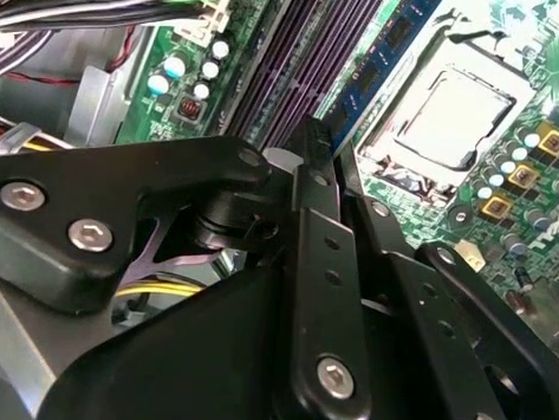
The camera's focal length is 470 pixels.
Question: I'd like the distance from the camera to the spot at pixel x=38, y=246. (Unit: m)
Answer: It's 0.069 meters away.

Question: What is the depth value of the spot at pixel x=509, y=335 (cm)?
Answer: Its depth is about 10.4 centimeters.

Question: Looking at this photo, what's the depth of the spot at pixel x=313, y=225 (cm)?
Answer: It's roughly 9.9 centimeters from the lens.

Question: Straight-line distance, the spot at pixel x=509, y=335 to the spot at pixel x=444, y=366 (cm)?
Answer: Around 3.5 centimeters.

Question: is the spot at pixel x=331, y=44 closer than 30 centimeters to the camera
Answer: yep

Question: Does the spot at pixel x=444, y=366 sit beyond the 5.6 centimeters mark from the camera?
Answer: yep

